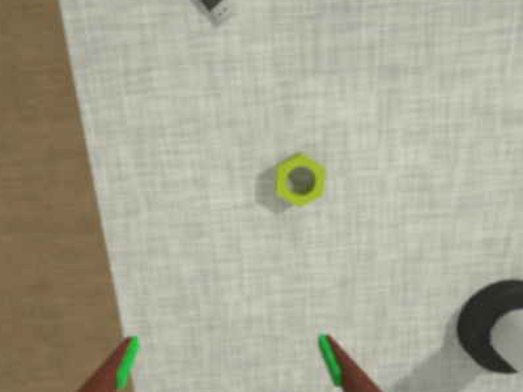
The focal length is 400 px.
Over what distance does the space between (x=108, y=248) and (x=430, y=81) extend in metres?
0.309

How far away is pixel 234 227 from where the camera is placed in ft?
1.170

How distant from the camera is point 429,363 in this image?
39.5cm

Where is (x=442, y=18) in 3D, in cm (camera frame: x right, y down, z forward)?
(13.7, -13.5, 33.4)

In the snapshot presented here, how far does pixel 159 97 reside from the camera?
1.087ft

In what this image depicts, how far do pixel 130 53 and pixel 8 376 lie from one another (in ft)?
5.014

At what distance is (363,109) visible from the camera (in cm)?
34.4

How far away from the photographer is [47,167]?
1.215m

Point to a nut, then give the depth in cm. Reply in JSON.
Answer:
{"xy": [313, 186], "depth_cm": 33.8}

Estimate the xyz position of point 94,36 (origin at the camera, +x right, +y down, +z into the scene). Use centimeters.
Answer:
(-13.3, -12.5, 31.9)

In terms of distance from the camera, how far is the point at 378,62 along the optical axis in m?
0.337

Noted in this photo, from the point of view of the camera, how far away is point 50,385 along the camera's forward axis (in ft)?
4.469

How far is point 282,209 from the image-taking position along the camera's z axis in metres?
0.356
